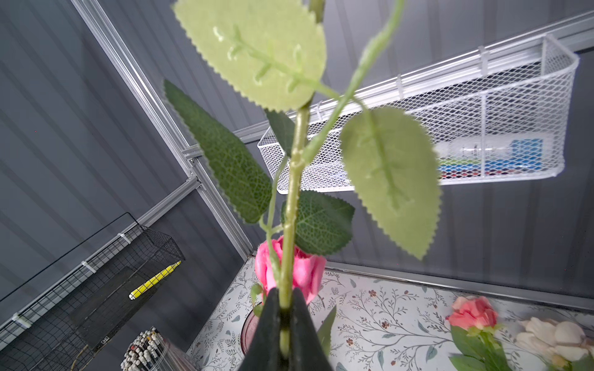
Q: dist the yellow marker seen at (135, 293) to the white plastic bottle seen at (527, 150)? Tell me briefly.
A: Around 27.8 in.
